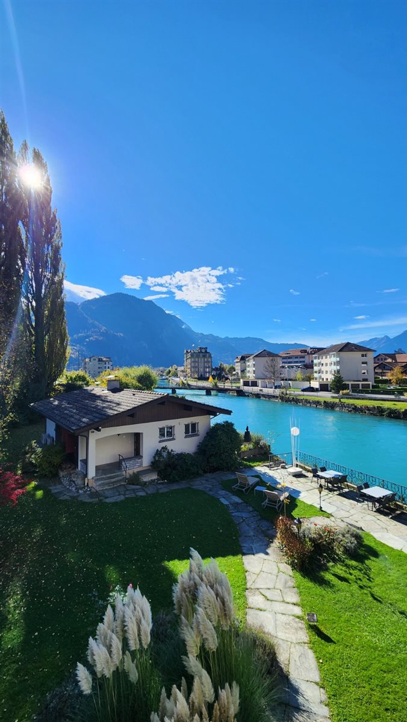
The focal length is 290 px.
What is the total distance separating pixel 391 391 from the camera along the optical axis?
185ft

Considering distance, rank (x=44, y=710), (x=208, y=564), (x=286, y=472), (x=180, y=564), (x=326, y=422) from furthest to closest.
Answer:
(x=326, y=422)
(x=286, y=472)
(x=180, y=564)
(x=44, y=710)
(x=208, y=564)

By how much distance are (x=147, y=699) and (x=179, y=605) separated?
0.81 meters

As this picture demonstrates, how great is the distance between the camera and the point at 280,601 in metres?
5.96

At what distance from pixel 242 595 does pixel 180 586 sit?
13.8 feet

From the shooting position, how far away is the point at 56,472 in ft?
44.7

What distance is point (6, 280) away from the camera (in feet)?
65.2

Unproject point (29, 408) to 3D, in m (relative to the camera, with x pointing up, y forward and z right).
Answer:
(-3.98, 24.05, -14.44)

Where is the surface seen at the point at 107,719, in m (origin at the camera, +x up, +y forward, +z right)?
(-3.32, 2.68, -0.89)

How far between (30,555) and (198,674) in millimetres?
7400

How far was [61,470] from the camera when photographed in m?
13.5

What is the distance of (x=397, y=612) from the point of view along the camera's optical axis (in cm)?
569

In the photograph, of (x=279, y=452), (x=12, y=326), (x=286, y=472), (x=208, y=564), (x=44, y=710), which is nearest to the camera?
(x=208, y=564)

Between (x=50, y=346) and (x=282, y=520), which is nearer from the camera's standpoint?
(x=282, y=520)

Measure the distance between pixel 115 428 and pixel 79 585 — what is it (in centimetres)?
652

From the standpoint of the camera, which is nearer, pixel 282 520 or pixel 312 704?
pixel 312 704

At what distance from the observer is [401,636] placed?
201 inches

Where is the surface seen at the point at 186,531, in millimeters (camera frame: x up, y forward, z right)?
(-5131, 8695, -498)

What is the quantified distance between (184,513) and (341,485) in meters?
8.01

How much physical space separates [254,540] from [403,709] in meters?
4.76

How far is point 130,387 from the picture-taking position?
34.2 meters

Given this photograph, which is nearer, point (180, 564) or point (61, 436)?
point (180, 564)

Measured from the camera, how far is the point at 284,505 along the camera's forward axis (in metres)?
9.55
